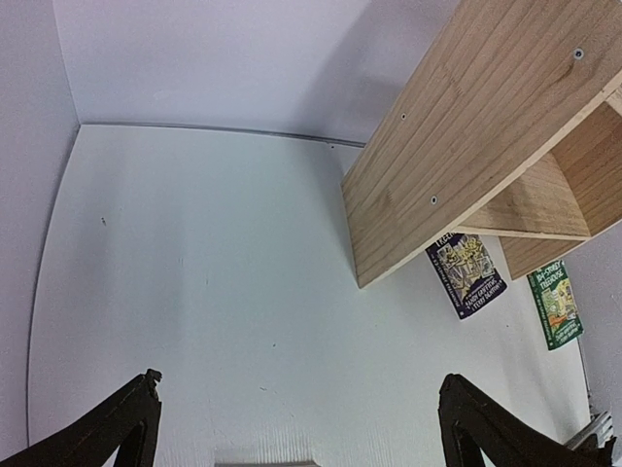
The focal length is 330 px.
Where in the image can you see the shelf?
(457, 136)

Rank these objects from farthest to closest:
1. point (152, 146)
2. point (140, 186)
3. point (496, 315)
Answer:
point (496, 315) → point (152, 146) → point (140, 186)

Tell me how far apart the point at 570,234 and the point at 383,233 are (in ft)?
1.06

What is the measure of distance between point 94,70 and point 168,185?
0.769 ft

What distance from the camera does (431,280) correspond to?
0.55m

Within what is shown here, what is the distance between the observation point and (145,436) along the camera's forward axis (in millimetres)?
80

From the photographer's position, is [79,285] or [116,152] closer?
[79,285]

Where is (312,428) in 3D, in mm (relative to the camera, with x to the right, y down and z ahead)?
(14, 265, 384)

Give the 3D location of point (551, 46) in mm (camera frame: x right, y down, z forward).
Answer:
(201, -146, 186)

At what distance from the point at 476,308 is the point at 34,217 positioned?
0.73 metres

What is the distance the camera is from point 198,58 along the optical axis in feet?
1.49

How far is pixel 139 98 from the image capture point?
19.47 inches

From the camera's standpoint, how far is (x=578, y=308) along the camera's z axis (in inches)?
25.36

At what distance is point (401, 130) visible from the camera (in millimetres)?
407

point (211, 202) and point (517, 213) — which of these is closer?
point (517, 213)

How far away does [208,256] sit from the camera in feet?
1.50

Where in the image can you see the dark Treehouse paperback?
(466, 275)

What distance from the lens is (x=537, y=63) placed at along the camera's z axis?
0.20 metres

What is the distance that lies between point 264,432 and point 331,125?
0.54m
